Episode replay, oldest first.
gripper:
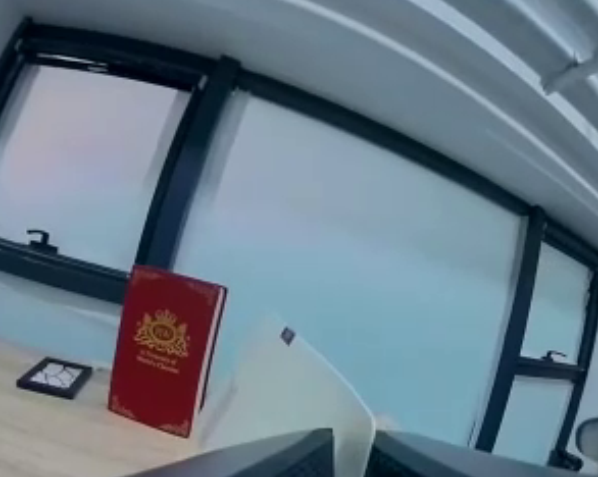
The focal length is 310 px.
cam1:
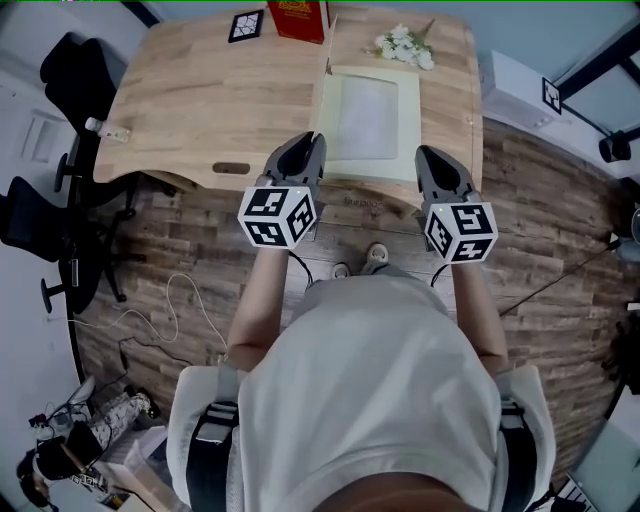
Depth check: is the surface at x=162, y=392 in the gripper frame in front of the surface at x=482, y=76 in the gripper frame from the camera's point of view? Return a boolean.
true

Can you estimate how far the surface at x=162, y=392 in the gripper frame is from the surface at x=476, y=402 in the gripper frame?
1.532 metres

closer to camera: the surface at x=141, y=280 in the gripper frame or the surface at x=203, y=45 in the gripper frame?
the surface at x=141, y=280 in the gripper frame

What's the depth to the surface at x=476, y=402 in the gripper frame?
1.293 metres

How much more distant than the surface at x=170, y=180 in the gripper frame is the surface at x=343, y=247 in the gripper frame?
0.190 metres

